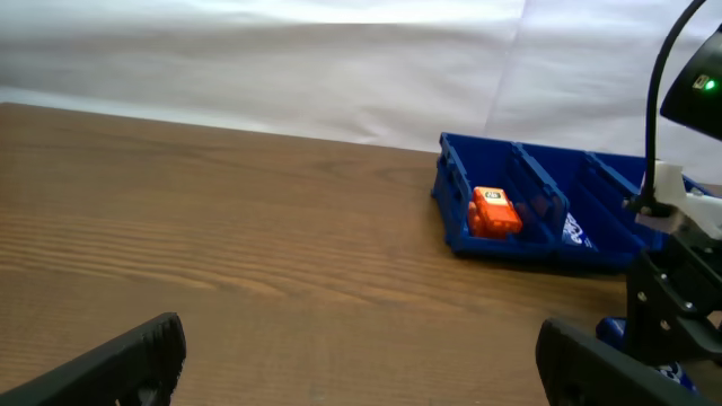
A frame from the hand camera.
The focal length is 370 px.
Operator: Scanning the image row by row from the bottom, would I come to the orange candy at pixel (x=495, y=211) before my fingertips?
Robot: No.
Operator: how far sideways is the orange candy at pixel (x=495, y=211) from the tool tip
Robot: 13.5 cm to the right, more or less.
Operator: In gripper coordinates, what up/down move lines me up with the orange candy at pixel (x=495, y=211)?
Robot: It's 10.9 cm down.
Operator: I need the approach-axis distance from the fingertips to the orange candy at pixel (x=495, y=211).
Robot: I'd say 28.7 cm.
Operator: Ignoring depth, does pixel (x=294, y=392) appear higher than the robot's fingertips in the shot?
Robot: No.
